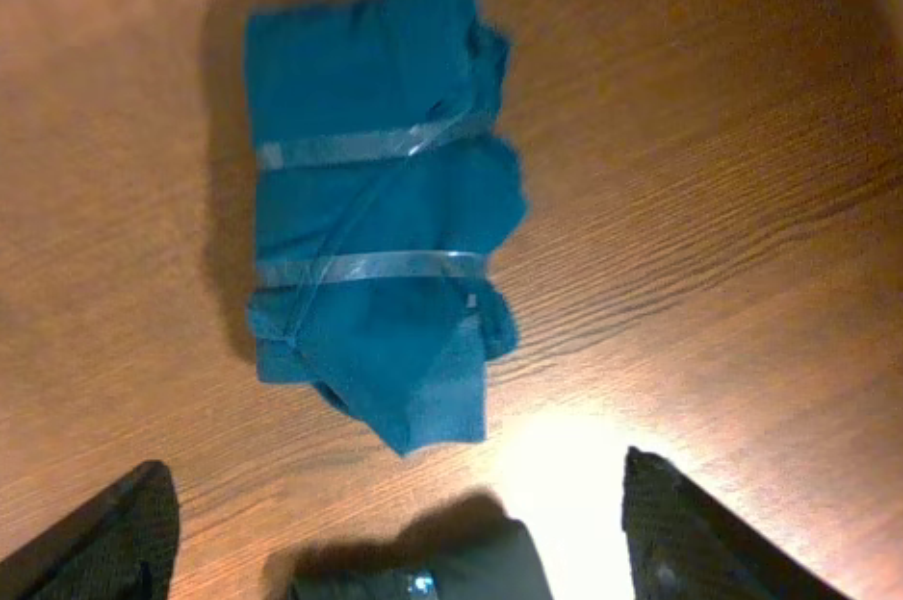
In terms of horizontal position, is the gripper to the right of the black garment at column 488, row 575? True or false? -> False
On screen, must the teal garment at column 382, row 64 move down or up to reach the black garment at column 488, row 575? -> Down
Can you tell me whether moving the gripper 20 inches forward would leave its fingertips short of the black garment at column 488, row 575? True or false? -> False
